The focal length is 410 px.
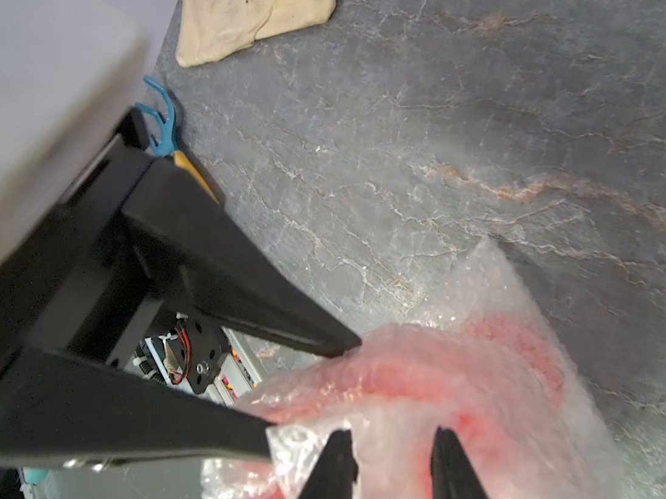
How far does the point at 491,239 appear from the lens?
0.856ft

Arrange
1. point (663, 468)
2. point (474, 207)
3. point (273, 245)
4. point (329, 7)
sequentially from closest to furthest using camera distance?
1. point (663, 468)
2. point (474, 207)
3. point (329, 7)
4. point (273, 245)

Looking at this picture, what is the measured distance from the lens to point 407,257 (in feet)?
0.996

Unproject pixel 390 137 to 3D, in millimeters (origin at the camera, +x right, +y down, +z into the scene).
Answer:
(47, -83, 315)

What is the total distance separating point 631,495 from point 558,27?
25.7 centimetres

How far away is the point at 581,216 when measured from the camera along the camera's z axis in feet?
0.740

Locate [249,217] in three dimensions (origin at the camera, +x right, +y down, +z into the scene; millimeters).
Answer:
(-81, -32, 426)

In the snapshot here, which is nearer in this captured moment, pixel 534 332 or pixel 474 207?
pixel 534 332

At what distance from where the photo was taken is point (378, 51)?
324 millimetres

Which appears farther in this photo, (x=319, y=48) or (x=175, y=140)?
(x=175, y=140)

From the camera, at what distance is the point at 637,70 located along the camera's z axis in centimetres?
20.6

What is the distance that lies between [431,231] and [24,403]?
0.241 meters

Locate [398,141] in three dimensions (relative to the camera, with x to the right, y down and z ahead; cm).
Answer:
(5.2, -7.9, 31.0)

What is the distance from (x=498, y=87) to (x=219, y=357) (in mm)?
350

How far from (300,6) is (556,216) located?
0.936 feet

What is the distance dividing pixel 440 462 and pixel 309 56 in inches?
14.15

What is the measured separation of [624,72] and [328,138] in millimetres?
224

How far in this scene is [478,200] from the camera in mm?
267

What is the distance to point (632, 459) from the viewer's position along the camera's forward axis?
210 mm

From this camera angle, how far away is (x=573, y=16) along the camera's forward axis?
0.228 metres

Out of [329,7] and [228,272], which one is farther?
[329,7]

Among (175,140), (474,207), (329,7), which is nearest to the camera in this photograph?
(474,207)

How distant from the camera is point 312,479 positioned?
8.0 centimetres
